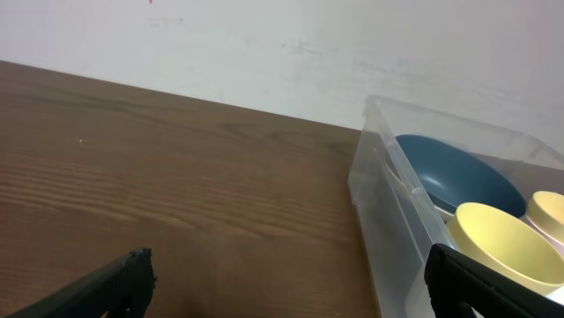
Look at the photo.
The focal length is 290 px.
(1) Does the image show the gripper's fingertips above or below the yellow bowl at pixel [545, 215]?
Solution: below
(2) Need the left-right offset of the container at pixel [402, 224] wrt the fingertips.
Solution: right 10.4 centimetres
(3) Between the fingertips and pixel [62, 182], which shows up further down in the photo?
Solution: the fingertips
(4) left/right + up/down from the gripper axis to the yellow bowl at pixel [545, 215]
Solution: right 26.9 centimetres, down 10.7 centimetres
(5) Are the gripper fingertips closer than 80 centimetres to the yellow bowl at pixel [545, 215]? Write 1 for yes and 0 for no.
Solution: 1
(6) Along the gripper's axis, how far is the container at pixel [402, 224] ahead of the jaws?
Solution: 12.9 centimetres
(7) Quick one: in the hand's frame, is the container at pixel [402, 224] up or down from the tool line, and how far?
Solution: down 8.9 centimetres
